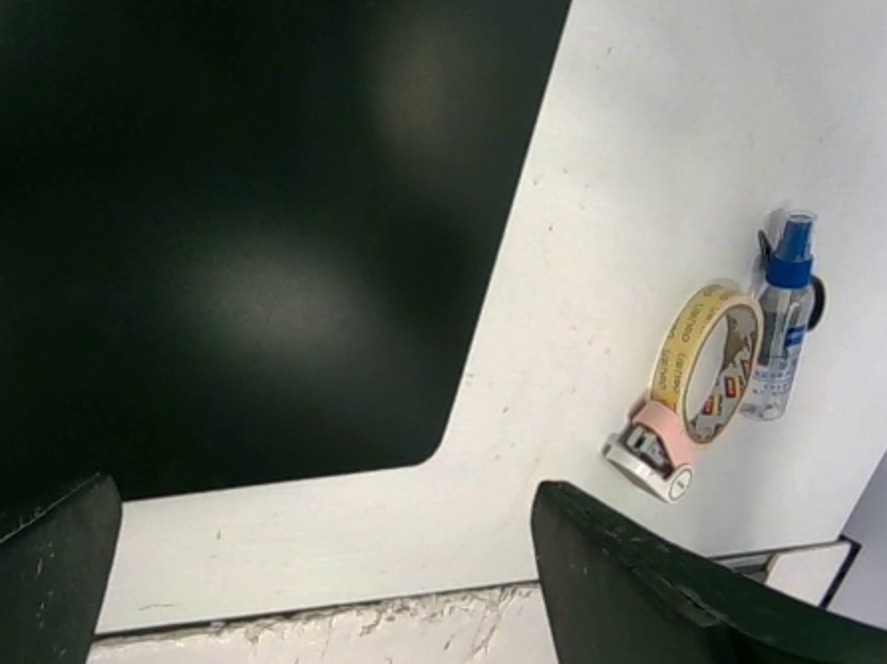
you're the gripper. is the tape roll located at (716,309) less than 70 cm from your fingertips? Yes
